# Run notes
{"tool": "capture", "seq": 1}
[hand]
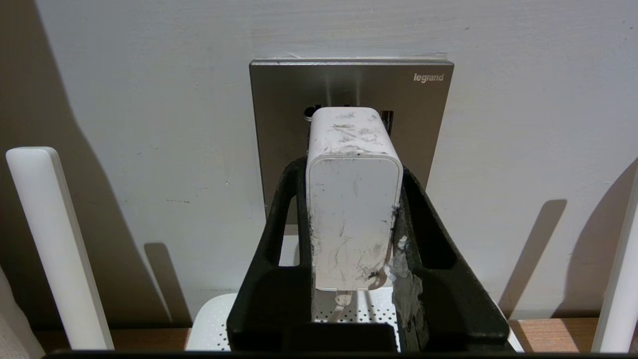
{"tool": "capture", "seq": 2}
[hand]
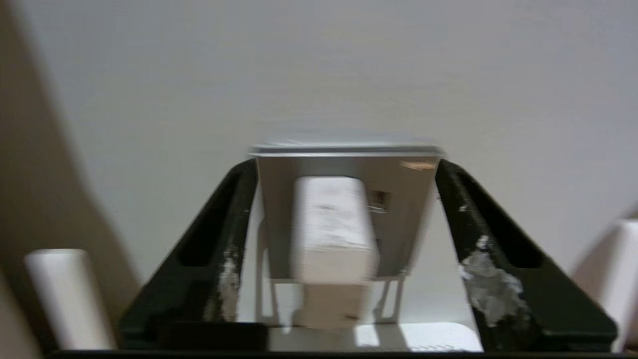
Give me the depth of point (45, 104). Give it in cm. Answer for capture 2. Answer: 13.8
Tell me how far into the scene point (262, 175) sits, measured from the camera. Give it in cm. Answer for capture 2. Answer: 14.6
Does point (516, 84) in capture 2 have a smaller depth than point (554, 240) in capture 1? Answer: Yes.
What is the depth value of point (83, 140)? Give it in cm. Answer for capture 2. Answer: 14.8
